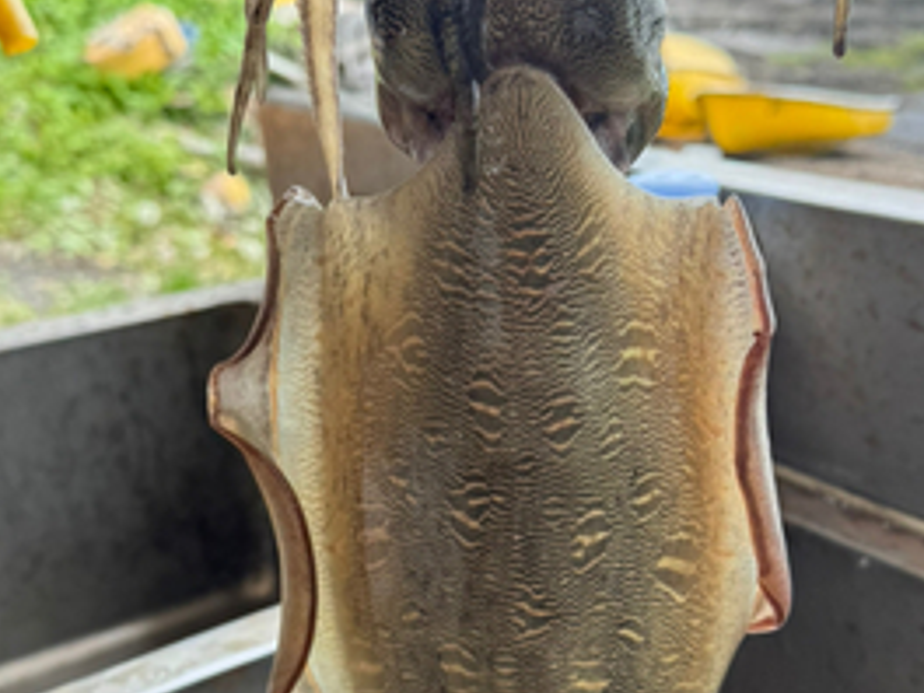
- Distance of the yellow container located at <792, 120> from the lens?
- Around 4.01 m.
